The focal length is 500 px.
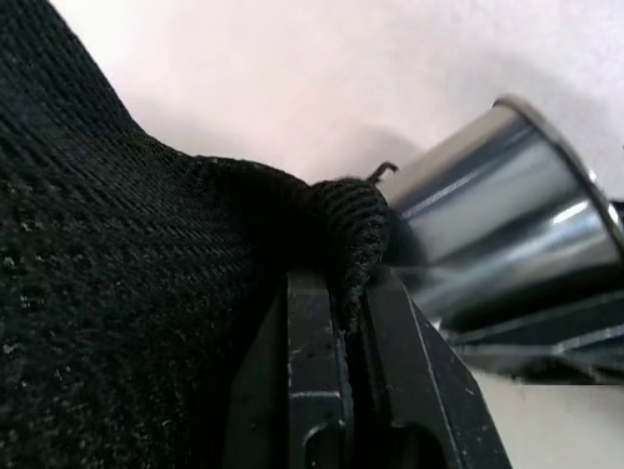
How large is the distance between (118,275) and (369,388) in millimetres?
37

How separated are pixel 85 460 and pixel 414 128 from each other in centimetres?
15.9

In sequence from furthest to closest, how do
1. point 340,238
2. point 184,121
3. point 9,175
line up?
point 184,121
point 340,238
point 9,175

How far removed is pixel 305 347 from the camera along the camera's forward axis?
6.5 cm

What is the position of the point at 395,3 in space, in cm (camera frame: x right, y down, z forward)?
(3.5, -9.6, 20.4)

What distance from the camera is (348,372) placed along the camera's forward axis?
68 millimetres

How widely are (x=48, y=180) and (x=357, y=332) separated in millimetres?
47

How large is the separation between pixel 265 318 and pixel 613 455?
13.5 centimetres

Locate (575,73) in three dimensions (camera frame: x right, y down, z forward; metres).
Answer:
(0.105, -0.065, 0.201)

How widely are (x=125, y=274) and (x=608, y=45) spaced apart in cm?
21.9

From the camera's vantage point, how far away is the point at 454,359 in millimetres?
66

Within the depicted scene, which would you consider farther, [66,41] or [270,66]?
[270,66]

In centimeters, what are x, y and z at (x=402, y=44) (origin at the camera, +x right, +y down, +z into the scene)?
(3.6, -7.6, 19.8)

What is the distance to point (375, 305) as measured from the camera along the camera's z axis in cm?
7.2

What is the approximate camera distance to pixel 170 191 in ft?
0.319

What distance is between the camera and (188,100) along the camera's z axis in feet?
0.590

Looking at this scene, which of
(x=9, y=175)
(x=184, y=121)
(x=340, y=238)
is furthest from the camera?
(x=184, y=121)

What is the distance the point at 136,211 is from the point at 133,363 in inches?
1.02

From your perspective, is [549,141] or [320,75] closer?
[549,141]

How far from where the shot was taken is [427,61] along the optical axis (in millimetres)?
196

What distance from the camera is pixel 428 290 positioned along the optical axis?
0.100 metres

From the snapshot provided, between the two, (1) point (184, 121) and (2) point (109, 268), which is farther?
(1) point (184, 121)

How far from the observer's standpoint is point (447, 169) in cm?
10.2
